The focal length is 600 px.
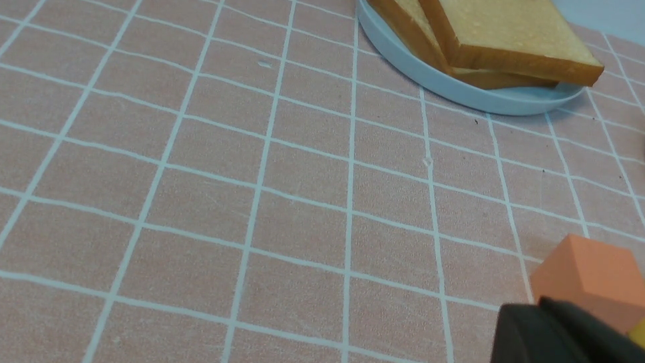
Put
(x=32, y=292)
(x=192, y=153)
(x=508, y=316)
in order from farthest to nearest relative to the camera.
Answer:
(x=192, y=153)
(x=32, y=292)
(x=508, y=316)

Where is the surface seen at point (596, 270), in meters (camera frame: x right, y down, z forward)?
(0.125, 0.041, 0.280)

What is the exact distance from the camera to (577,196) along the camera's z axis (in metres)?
0.38

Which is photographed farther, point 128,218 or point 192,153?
point 192,153

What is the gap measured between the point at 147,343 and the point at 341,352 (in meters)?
0.08

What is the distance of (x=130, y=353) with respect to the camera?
22.0cm

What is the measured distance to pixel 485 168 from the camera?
1.214 feet

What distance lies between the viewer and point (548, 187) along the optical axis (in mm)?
377

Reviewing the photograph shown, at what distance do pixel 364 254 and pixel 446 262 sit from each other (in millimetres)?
44

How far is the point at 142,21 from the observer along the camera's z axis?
368mm

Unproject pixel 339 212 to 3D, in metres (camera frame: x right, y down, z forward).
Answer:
(0.008, 0.016, 0.305)

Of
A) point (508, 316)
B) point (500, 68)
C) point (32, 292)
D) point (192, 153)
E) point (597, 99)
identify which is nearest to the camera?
point (508, 316)

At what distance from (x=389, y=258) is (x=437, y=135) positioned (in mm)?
115

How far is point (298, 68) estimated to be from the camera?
384 millimetres

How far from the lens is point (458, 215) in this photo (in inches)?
13.08

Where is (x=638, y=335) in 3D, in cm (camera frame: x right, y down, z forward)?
(15.5, 7.6, 30.0)

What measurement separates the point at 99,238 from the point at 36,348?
0.05 m

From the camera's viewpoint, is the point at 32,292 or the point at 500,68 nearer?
the point at 32,292

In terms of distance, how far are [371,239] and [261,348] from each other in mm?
87

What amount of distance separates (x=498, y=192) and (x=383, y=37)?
0.448 feet

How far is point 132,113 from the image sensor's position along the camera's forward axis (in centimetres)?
30.9

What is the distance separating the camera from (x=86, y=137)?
28.8cm

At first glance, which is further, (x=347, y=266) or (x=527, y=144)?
(x=527, y=144)
